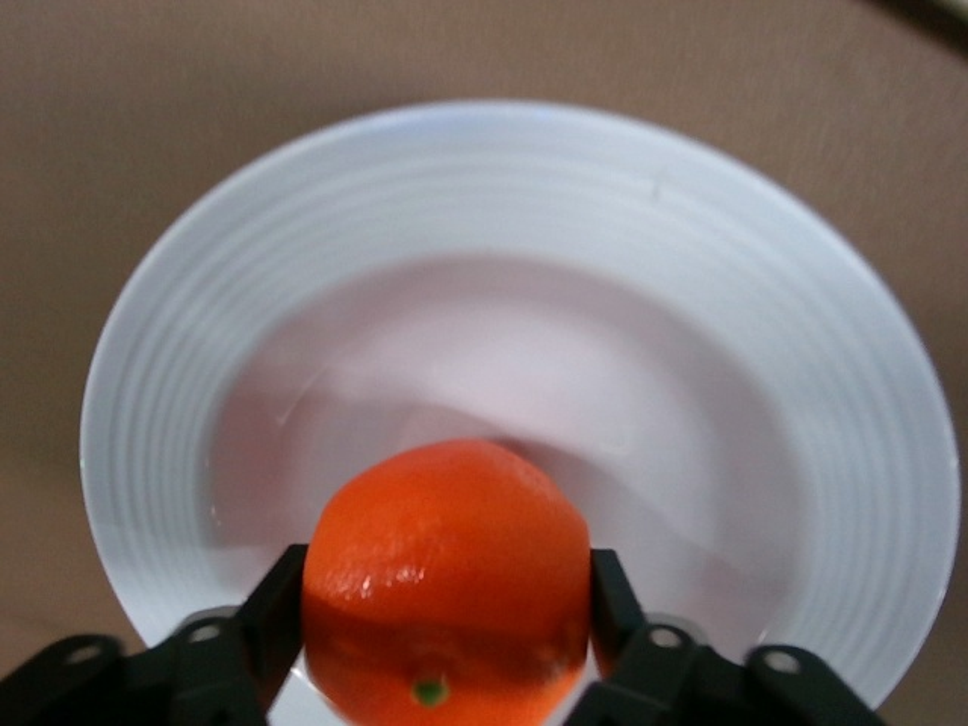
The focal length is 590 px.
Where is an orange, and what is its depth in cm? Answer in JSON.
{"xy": [446, 567], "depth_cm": 12.0}
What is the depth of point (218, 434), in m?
0.160
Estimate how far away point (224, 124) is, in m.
0.145
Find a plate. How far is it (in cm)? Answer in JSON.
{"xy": [530, 303], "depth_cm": 14.4}
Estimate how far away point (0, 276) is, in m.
0.167
